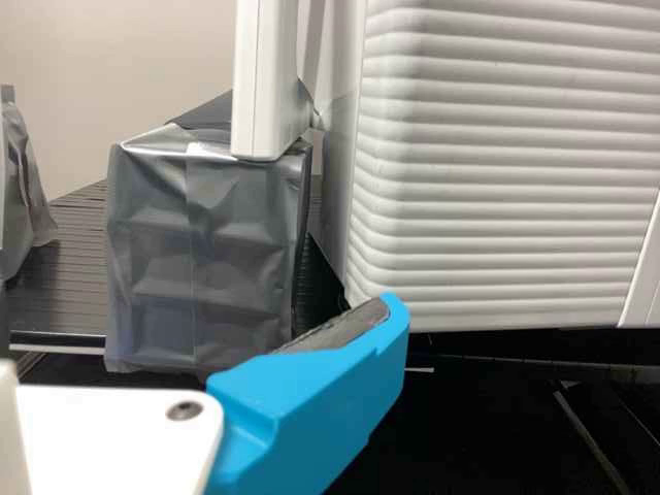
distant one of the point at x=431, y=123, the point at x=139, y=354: the point at x=139, y=354
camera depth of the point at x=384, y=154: 17.7 cm
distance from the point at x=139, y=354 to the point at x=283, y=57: 15.9 cm
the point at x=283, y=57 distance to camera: 18.4 cm
